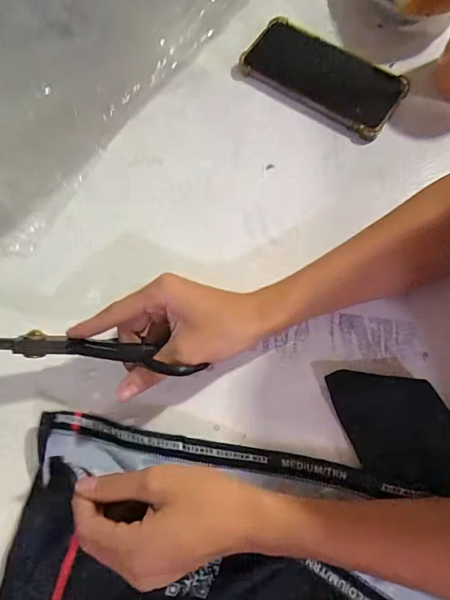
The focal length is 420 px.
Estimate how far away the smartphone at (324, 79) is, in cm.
43.6
